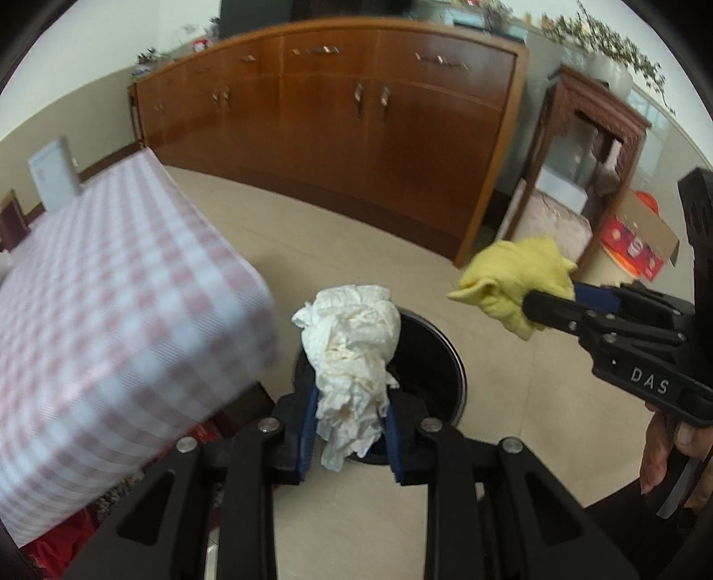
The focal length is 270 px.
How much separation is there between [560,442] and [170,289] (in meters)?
0.841

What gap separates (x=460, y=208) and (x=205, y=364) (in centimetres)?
81.5

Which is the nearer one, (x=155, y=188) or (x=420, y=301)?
(x=155, y=188)

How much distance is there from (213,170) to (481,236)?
1.418m

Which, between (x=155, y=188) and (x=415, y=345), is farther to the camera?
(x=415, y=345)

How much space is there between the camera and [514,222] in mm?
701

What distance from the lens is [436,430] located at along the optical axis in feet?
0.237

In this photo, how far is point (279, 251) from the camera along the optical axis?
2.861 feet

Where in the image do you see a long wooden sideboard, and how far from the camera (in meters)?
(357, 134), 0.761 meters

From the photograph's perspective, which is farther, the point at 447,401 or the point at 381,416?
the point at 447,401

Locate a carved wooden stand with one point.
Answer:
[543,128]

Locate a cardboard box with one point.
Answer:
(637,241)

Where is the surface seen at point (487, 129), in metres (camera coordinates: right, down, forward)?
(0.371, -0.467, 0.549)

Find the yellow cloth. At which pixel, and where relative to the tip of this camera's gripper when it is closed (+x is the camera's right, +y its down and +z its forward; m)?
[517, 277], offset (0.098, -0.050, 0.005)

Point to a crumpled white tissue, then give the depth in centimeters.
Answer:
(352,330), 10.9 centimeters

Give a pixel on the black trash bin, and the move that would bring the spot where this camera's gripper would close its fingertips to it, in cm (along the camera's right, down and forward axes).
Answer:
(459,370), offset (16.0, 6.1, 23.0)

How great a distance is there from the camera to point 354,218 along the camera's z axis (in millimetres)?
1011

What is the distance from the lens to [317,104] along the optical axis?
74.0cm

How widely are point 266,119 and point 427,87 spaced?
2.134 feet

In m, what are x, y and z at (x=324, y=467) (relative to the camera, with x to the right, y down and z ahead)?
(-0.048, 0.320, 0.463)

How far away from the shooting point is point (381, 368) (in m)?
0.104

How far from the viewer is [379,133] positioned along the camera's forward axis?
722mm

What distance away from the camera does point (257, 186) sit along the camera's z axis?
3.813 feet
